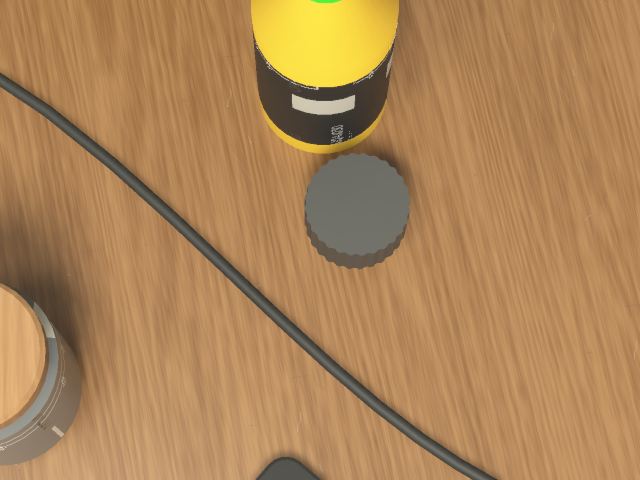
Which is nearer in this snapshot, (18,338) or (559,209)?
(18,338)

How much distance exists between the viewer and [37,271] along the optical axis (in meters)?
0.845

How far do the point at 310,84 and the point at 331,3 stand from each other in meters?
0.053

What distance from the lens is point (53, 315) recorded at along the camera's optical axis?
84.1 centimetres

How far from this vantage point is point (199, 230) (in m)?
0.851

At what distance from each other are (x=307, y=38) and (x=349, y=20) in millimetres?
19

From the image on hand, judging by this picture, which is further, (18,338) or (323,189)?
(323,189)

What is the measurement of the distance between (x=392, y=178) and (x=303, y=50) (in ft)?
0.368

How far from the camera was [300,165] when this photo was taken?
2.816 feet

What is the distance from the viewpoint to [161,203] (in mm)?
848

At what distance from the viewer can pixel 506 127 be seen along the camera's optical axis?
2.833 feet

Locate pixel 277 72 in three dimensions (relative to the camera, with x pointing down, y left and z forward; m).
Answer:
(-0.073, 0.018, 0.763)

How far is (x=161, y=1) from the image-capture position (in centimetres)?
87.7

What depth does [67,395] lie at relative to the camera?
786 millimetres

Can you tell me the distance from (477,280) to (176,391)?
153 millimetres

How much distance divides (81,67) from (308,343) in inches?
7.03

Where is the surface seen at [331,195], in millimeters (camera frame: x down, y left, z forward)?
(-21, -5, 824)

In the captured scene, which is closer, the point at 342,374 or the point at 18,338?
the point at 18,338

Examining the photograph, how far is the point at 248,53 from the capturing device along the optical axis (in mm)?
871

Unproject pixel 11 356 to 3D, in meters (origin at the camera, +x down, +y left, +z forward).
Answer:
(0.048, 0.128, 0.730)

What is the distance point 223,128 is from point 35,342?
0.178 m
